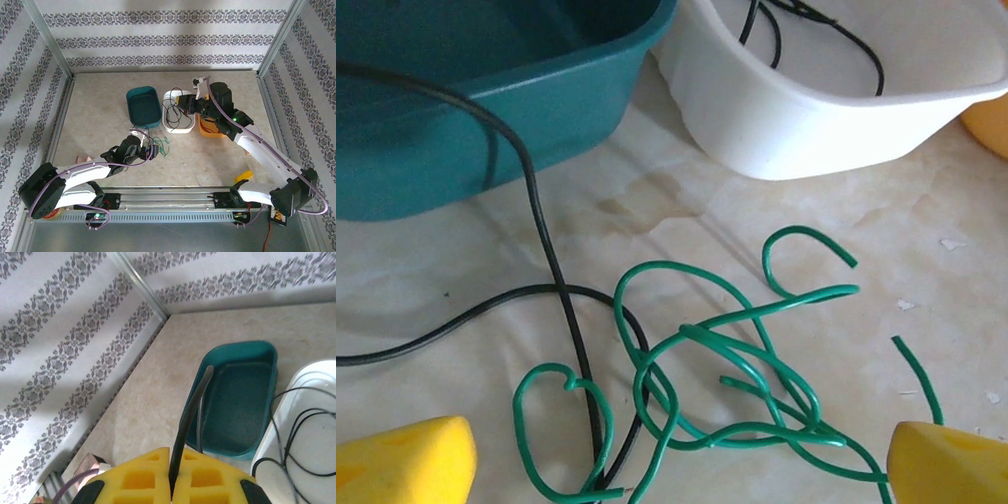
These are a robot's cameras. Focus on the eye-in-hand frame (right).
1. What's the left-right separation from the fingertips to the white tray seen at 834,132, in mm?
right by 59 mm
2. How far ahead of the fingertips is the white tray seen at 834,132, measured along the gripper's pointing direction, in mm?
112 mm
